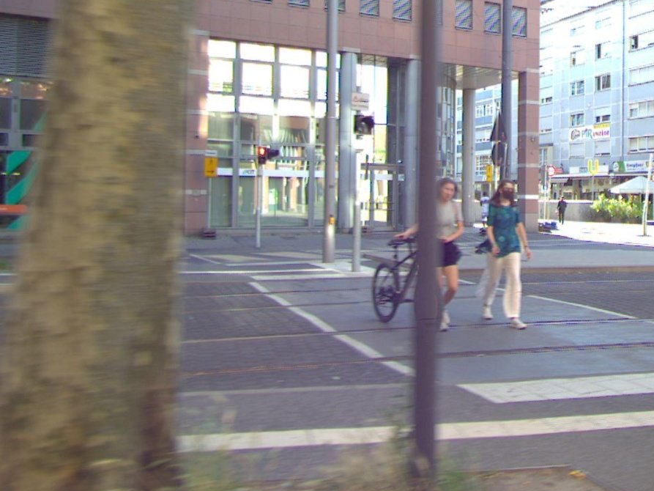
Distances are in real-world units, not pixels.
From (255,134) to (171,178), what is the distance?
21279 millimetres

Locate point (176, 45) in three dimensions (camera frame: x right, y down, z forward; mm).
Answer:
(-568, -743, 2898)

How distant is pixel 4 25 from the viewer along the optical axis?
24.8 meters

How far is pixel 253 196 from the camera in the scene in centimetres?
2394

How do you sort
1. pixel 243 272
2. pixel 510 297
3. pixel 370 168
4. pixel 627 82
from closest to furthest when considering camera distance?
pixel 510 297 → pixel 243 272 → pixel 370 168 → pixel 627 82

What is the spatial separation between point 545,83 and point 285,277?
62333 millimetres

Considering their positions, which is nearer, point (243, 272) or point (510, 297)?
point (510, 297)

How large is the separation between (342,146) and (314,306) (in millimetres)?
19057

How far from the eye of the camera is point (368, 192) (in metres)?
29.9

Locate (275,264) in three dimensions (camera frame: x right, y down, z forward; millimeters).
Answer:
(-935, 335, 14463)

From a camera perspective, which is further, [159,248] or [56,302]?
[56,302]

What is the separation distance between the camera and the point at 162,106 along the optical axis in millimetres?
2928

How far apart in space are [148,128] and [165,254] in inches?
19.0

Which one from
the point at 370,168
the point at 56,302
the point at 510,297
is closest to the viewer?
the point at 510,297

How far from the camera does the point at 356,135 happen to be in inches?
1158

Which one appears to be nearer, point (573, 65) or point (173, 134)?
point (173, 134)

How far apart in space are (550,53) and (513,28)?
40983 millimetres

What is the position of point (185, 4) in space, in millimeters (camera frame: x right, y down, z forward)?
(-556, -934, 3003)

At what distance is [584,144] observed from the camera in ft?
206

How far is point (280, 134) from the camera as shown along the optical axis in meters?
27.7

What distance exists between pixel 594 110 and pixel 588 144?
3.43m

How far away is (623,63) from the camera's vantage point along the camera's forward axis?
57.3 m

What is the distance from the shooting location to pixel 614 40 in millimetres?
58207
